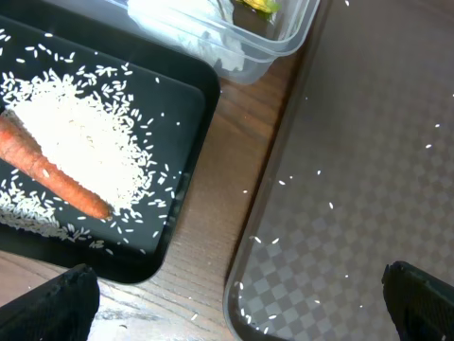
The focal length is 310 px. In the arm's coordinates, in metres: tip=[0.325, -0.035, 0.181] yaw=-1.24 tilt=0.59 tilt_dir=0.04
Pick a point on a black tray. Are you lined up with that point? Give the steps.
Black tray: pixel (183, 95)
Going straight down, the gripper lands at: (197, 229)
Offset right in the image: about -0.017 m
Offset up in the image: about 0.123 m
Image right, in the arm's axes = (cos(yaw), sin(yaw)) = (cos(-1.24), sin(-1.24)) = (0.325, -0.946)
Image up, in the arm's axes = (-sin(yaw), cos(yaw)) = (0.946, 0.325)
Move = offset right * image right + offset up * image up = -0.017 * (0.325, -0.946) + 0.123 * (0.946, 0.325) = (0.111, 0.056) m
Target = tip + move = (0.325, -0.035) + (0.111, 0.056) = (0.436, 0.021) m
Distance to move = sqrt(0.111^2 + 0.056^2) = 0.124 m
Lined up (within 0.02 m)? 0.124 >= 0.02, so no
